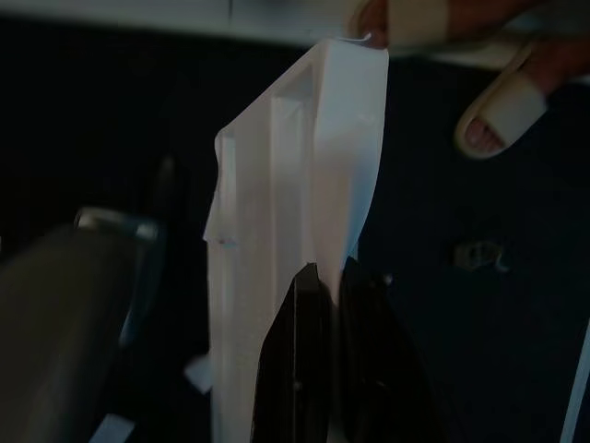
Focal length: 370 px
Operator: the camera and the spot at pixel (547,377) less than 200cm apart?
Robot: yes
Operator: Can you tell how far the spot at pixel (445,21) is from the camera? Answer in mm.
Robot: ~611mm
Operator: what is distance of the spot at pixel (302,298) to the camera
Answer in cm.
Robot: ~8.2cm
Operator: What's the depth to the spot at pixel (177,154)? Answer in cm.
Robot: ~67.3cm
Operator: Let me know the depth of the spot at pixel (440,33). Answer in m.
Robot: ~0.623m
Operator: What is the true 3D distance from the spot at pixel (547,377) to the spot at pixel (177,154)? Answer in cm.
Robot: ~99.4cm
